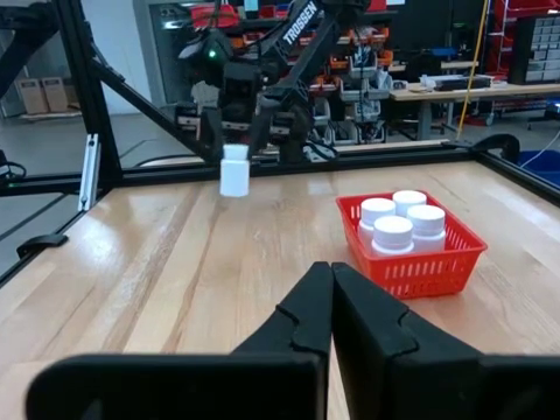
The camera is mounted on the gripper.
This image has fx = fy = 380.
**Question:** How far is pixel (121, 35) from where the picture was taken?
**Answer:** 471.1cm

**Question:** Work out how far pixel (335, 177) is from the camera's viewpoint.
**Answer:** 70.5cm

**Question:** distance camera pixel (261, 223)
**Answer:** 55.3cm

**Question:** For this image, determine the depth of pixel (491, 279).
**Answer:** 38.0cm

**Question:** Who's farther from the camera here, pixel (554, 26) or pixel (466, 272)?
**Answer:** pixel (554, 26)

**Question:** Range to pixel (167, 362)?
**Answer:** 3.5cm

